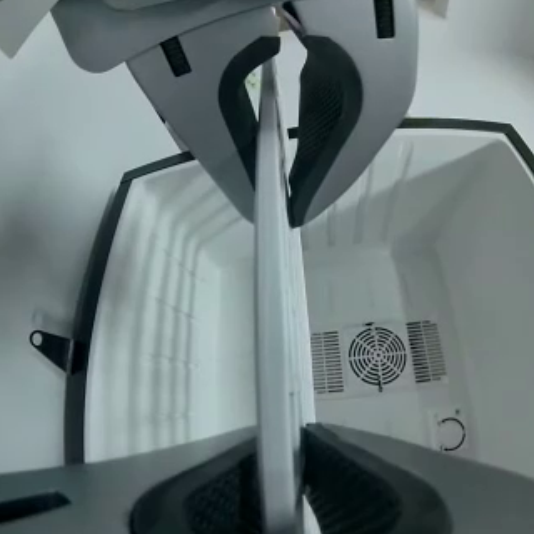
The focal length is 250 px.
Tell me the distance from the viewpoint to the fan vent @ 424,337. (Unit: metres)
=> About 0.358 metres.
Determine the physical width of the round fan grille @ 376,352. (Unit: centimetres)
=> 8.7 centimetres or so.
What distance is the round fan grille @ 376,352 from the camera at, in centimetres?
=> It's about 36.1 centimetres away.
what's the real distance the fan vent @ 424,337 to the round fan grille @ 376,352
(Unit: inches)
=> Roughly 3.1 inches in a straight line.
